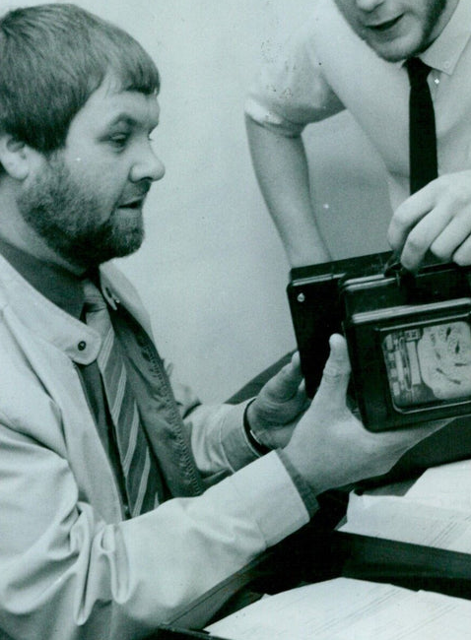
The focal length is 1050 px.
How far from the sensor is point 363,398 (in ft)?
4.53

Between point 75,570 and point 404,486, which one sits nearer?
point 75,570

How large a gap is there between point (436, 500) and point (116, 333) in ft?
1.70

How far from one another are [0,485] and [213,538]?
28 centimetres

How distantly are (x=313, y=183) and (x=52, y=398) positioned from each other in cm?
47

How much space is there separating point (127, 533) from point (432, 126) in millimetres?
698

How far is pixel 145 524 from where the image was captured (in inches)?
53.9

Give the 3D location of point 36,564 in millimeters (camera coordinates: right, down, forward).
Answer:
(-241, 297, 1281)

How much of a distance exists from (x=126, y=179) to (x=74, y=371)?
0.87 ft

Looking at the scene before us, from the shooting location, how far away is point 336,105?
148cm

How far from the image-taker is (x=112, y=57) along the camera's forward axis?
138 cm

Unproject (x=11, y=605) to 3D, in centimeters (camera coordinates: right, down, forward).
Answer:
(-27, 35, 129)

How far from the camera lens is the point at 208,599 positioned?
135 cm

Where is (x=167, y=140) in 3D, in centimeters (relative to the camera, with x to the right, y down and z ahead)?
(-9, -24, 141)

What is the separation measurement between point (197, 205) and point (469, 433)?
51 centimetres

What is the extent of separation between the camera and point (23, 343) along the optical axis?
53.3 inches

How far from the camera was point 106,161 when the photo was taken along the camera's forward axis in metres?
1.39

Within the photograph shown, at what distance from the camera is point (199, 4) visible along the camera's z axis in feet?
4.61

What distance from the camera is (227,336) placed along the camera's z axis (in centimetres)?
146
